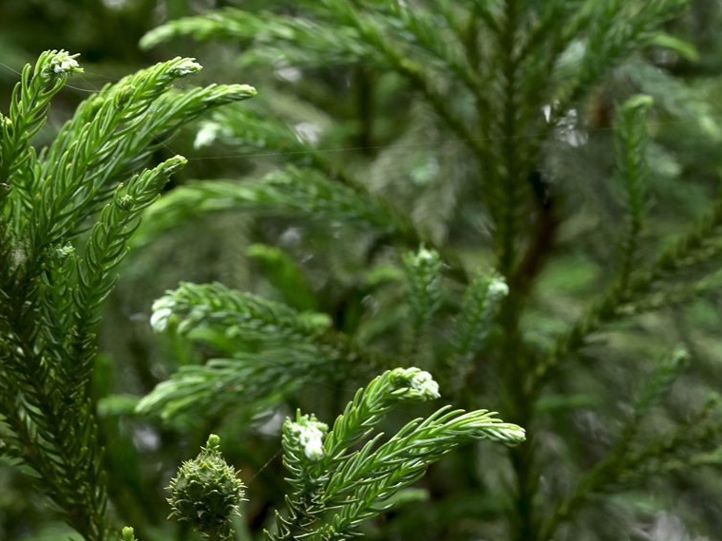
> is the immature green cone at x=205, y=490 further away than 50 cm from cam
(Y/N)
N
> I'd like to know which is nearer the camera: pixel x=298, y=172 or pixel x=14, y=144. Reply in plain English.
Pixel x=14, y=144 sits closer.
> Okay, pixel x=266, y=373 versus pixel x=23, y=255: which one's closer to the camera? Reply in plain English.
Pixel x=23, y=255, it seems.
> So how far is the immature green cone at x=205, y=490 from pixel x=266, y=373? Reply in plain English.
Somewhere around 10.7 cm.
